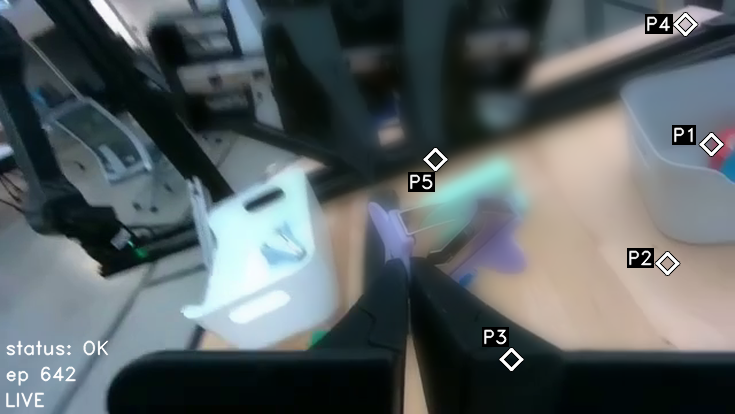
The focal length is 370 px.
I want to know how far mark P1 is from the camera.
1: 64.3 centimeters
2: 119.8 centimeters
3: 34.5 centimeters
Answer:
3: 34.5 centimeters
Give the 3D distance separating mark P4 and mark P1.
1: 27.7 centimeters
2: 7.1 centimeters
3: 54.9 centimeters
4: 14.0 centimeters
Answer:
1: 27.7 centimeters
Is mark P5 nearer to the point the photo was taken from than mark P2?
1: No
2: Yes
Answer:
2: Yes
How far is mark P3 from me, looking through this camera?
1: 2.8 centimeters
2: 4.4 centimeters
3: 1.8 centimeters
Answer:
2: 4.4 centimeters
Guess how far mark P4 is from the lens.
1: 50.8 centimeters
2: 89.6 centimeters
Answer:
1: 50.8 centimeters
